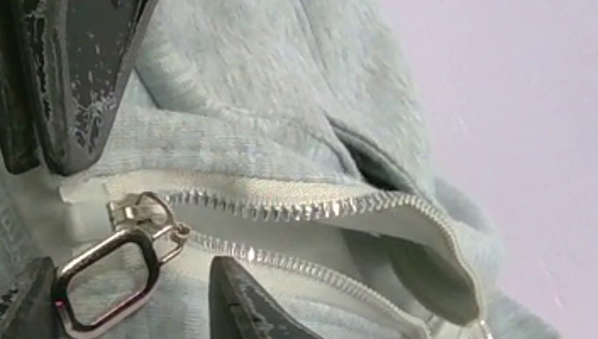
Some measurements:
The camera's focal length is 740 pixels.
1. does the white zipper teeth located at (300, 209) exceed 10 in in distance from the camera
(Y/N)
N
2. Any idea how far the white zipper teeth located at (300, 209) is from point (48, 160) (inches)?
2.6
3. What's the range from the camera to point (412, 119) (inches)?
14.6
4. So how far away from us is point (48, 160) in this picture (inches)?
5.3
5. Point (522, 95) or point (283, 217), farther from camera?
point (522, 95)
6. is the camera less than 20 in away from point (251, 29)
(Y/N)
Y
7. Need to know if point (205, 0) is further from the camera than point (553, 9). (Y/N)
N
